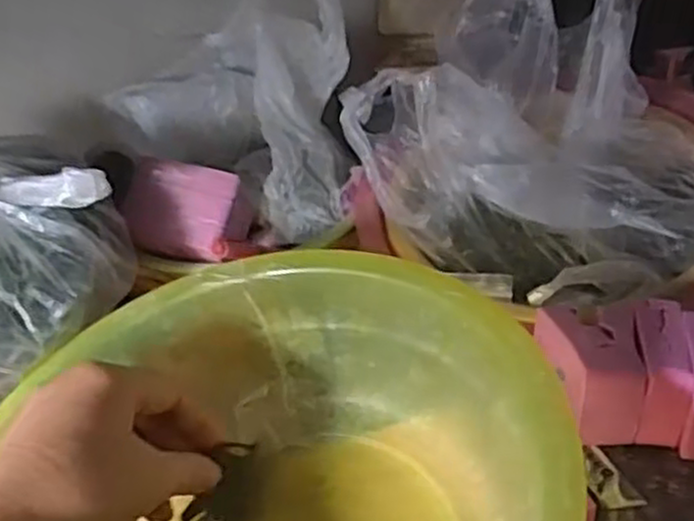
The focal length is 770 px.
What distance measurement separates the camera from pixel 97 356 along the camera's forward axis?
390mm

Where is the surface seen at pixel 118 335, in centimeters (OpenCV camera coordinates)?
(-11.5, 3.9, 39.4)

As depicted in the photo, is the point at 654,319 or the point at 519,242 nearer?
the point at 654,319

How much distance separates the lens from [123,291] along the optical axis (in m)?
0.430

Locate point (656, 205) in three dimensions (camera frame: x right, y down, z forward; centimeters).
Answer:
(18.8, -3.3, 46.1)

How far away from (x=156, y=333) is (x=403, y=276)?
0.132m

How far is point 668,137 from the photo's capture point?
518 millimetres

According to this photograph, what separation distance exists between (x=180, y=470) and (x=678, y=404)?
0.226m

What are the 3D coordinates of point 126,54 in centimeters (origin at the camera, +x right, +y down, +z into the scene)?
(-29.6, -27.4, 110.7)

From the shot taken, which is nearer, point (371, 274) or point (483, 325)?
point (483, 325)

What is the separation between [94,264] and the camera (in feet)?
1.333

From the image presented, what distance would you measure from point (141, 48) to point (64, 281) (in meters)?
0.793

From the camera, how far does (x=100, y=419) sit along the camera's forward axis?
298 mm

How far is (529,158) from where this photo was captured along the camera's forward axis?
1.608 ft

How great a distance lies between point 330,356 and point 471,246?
120 millimetres

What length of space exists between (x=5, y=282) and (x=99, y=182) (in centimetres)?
6.5

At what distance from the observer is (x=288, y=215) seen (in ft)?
1.785

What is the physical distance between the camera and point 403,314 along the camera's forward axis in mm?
374

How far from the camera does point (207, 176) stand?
508mm

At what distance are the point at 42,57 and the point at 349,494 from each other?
865mm

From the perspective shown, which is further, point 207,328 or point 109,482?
point 207,328

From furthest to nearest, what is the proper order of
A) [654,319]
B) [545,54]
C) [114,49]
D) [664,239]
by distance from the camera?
[114,49]
[545,54]
[664,239]
[654,319]

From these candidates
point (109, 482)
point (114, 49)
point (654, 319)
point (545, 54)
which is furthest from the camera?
point (114, 49)
